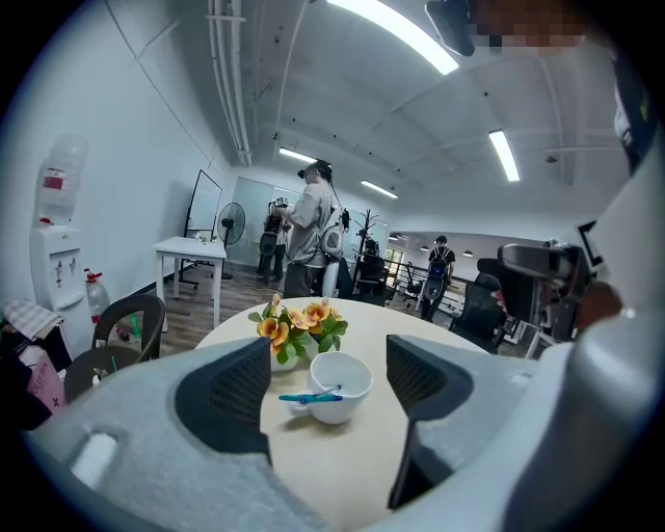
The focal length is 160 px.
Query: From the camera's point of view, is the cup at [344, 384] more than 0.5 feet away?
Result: yep
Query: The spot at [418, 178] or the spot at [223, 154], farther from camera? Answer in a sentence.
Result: The more distant is the spot at [418, 178].
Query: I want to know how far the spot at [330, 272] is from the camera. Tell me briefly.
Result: 3.9 feet.
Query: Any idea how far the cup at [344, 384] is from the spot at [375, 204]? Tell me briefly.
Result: Best guess: 19.5 feet.
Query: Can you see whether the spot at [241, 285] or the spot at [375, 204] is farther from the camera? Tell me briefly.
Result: Farther: the spot at [375, 204]
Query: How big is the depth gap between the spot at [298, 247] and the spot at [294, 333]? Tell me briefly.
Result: Close to 2.9 feet.
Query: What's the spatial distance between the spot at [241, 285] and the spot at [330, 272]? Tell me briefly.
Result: Roughly 7.0 feet in a straight line.
